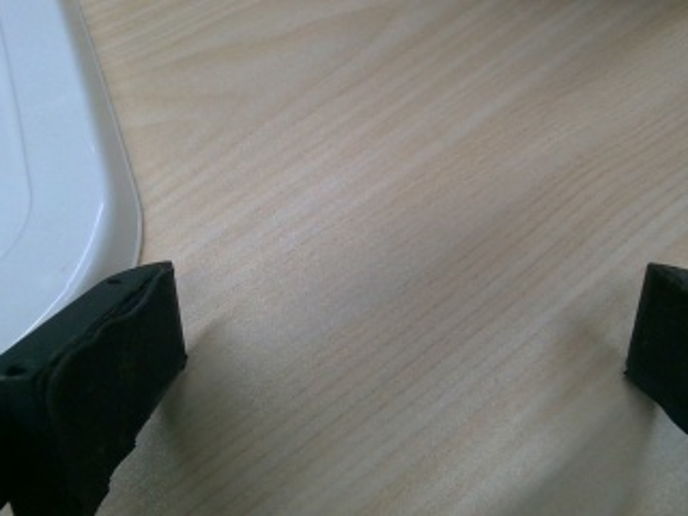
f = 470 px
Input: Is the point at (375, 84) farther from the camera than the point at (482, 276), or is it the other way around?
Output: The point at (375, 84).
Input: What is the distance between the camera and the point at (553, 454), in centimeters? Roughly is fine. Say it as you would aloud.
Output: Nine centimetres.
Input: Between the point at (269, 31) and the point at (553, 454), what's the distance, in centimeters? Roughly is fine. Say it as you would aloud.
Output: Fourteen centimetres.
